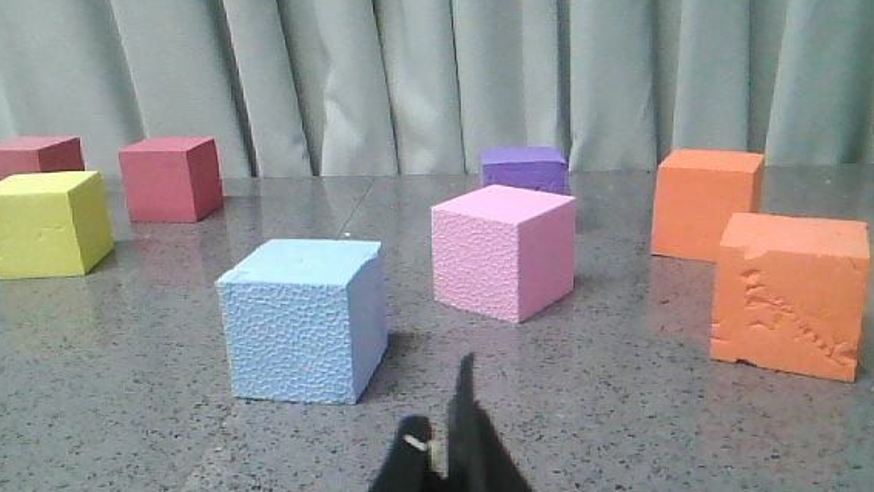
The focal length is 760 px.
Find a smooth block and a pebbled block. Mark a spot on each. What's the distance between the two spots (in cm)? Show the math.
Smooth block: pixel (503, 239), depth: about 41.0 cm
Pebbled block: pixel (43, 221), depth: about 50.7 cm
Difference across the image: about 29.6 cm
Depth difference = 50.7 - 41.0 = 9.7 cm
Straight-line distance = sqrt(difference across the image^2 + depth difference^2) = sqrt(29.6^2 + 9.7^2) = 31.1 cm
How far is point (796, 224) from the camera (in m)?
0.38
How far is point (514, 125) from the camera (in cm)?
75.9
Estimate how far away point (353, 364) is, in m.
0.34
